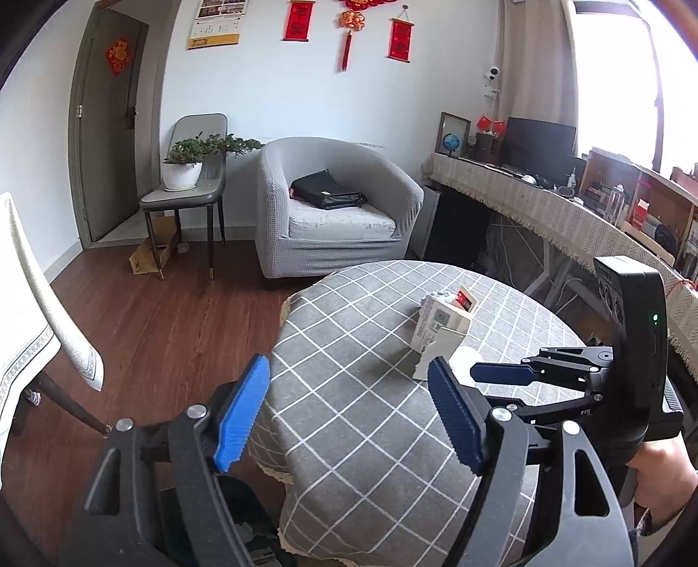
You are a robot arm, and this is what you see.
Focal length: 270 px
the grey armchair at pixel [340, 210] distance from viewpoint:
119.8 centimeters
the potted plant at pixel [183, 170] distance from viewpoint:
100.2 centimeters
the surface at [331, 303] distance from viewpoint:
33.3 centimeters
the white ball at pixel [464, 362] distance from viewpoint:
27.4 centimeters
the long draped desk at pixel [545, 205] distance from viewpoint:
79.8 centimeters
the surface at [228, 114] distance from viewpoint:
118.1 centimeters
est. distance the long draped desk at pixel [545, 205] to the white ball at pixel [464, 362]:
92.2 centimeters
